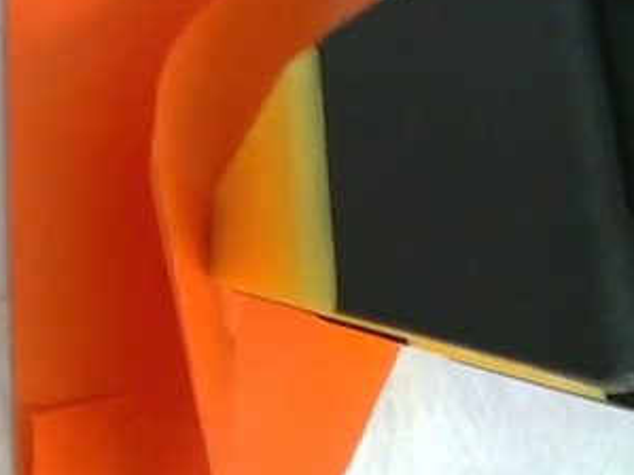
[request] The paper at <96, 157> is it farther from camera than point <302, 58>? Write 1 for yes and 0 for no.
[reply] 1
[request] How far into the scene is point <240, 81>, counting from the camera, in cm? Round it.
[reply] Approximately 16 centimetres.
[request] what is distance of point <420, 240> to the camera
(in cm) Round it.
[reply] 10 centimetres from the camera.
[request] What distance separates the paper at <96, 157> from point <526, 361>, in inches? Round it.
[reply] They're about 3 inches apart.
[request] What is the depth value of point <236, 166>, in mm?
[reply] Roughly 131 millimetres.
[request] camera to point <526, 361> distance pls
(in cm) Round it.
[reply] Depth: 9 centimetres.
